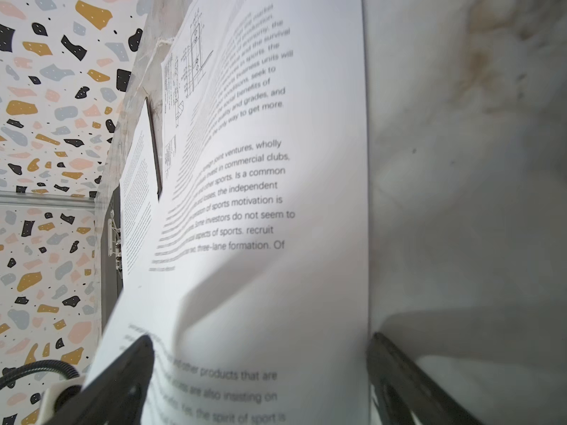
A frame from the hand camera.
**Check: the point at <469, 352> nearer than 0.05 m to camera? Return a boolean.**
False

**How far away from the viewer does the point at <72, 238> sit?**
Approx. 76.0 cm.

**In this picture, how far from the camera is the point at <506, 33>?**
Approx. 7.9 cm.

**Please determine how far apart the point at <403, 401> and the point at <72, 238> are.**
Approx. 102.9 cm.

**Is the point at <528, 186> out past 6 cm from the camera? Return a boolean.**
True

